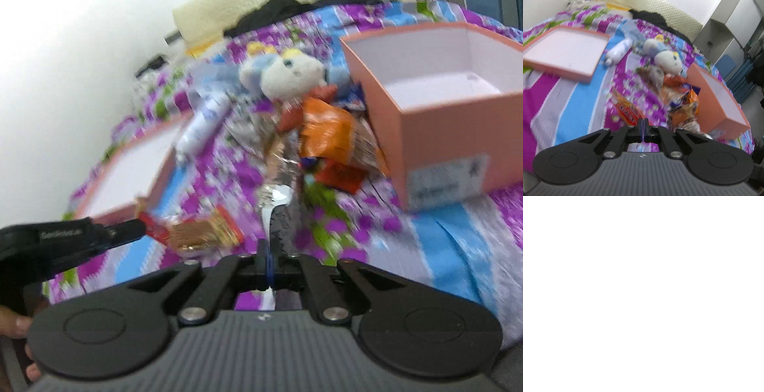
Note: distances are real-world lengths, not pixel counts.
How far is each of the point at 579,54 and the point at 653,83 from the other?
28.6cm

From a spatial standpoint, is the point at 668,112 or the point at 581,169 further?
the point at 668,112

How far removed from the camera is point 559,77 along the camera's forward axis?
0.242 metres

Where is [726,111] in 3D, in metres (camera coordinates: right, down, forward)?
(0.488, 0.096, 0.520)

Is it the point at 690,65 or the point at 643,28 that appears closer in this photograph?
the point at 643,28

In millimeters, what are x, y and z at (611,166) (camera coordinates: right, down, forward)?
(-17, 37, 49)

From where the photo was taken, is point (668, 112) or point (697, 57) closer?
point (668, 112)

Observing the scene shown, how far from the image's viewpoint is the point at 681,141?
8.2cm

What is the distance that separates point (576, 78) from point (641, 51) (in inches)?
15.03

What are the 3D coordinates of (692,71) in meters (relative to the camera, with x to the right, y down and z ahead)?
(0.232, -0.109, 0.490)

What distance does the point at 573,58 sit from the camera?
1.032 feet

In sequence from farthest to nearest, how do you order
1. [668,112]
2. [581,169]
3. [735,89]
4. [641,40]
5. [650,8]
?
[735,89], [650,8], [641,40], [668,112], [581,169]

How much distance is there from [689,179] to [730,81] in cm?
283.0

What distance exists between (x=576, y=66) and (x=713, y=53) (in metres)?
2.341

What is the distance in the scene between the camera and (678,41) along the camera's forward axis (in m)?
0.751

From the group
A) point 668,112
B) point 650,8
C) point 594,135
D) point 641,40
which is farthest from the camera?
point 650,8

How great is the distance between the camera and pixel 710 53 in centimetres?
188.6

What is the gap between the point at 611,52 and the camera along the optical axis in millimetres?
362

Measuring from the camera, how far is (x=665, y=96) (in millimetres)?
374

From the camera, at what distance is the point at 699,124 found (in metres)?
0.352

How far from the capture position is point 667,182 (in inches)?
1.52

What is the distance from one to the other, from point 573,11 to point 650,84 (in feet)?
2.824

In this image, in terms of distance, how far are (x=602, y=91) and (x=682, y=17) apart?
2039 millimetres
